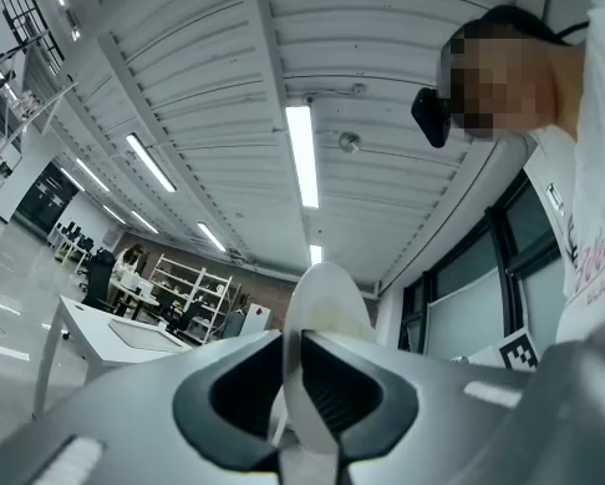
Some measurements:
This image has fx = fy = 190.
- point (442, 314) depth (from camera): 218.7 centimeters
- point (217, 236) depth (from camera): 427.6 centimeters
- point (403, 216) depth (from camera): 236.9 centimeters
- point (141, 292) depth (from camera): 225.4 centimeters
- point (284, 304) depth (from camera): 473.8 centimeters
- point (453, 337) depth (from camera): 183.2 centimeters
